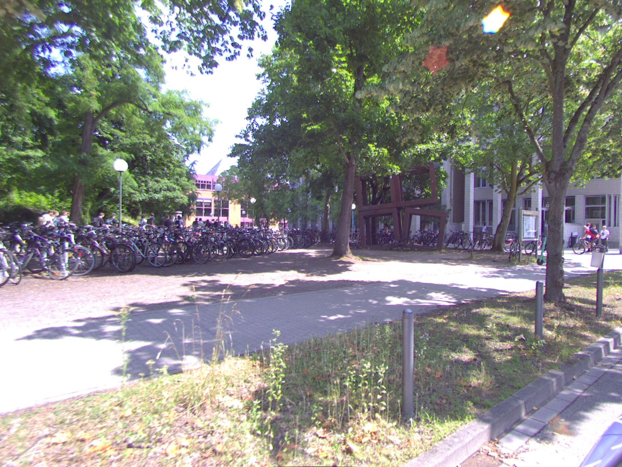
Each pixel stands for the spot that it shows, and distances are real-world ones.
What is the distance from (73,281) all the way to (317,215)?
4677 centimetres

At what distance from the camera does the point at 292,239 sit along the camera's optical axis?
21.8m

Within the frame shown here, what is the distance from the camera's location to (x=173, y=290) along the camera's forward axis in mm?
7611

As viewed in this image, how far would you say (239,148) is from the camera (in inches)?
1162

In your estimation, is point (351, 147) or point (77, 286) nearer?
point (77, 286)

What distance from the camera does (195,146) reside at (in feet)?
86.6

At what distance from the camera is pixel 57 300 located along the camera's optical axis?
20.5 feet

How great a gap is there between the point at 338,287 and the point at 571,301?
14.6 ft

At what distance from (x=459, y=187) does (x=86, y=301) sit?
46094mm

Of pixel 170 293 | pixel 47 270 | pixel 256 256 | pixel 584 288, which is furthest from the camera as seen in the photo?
pixel 256 256

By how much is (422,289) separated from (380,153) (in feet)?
14.5

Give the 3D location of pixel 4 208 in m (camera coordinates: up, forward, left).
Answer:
(1.65, 26.20, 20.50)

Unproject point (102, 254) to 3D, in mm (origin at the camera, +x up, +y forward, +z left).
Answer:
(-520, 10027, 5346)

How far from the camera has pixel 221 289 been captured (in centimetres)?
786

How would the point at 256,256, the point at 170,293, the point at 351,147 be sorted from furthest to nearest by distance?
the point at 256,256
the point at 351,147
the point at 170,293

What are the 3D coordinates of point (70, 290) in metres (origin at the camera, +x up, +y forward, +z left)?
(-0.99, 7.04, 4.32)

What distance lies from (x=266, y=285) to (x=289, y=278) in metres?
1.21

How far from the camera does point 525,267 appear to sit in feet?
44.5

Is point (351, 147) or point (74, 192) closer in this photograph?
point (351, 147)

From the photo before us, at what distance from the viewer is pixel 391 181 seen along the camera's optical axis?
21.5 metres

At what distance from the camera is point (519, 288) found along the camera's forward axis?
8.92m

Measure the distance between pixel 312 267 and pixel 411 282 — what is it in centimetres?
340

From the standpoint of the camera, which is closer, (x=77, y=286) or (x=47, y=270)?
(x=77, y=286)
